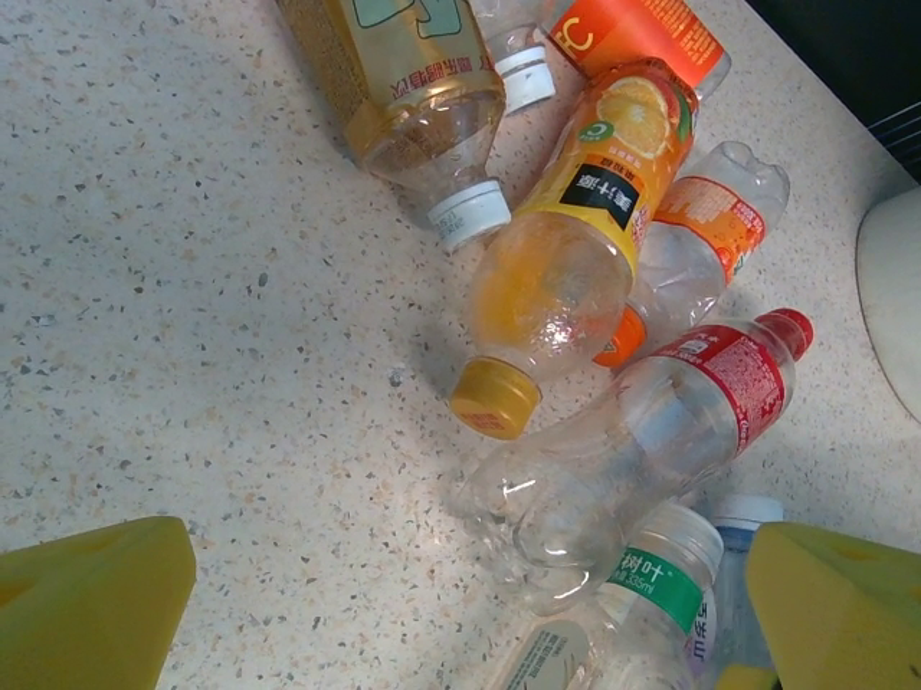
How far should the end effector advance along its axis to be level with the orange juice bottle near (567, 273) in centimeters?
12.9
My hand camera: how far up or down to the orange juice bottle near (567, 273) from my aim in centimeters?
0.2 up
Left or right: which way must the jaws travel to line up with the orange juice bottle near (567, 273)?
right
lateral/vertical alignment correction for the amber tea bottle near (410, 101)
Measure in centimeters.
2.1 to the left / 6.0 up
Gripper needs to go left or right to reach the empty red-labelled bottle near (648, 431)?
right
How much farther forward along the gripper's axis is the amber tea bottle near (410, 101) than the fingertips in centimeters?
14.2
